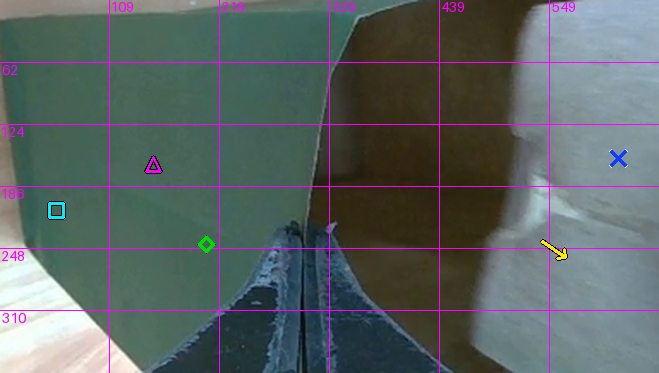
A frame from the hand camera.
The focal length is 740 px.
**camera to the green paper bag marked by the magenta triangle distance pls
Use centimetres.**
~20.3 centimetres.

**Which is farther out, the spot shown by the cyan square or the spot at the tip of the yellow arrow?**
The spot shown by the cyan square.

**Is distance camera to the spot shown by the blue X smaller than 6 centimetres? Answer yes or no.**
No.

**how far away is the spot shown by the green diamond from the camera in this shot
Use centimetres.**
~17.8 centimetres.

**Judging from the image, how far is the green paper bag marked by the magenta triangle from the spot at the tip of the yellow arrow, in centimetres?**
~12.3 centimetres.

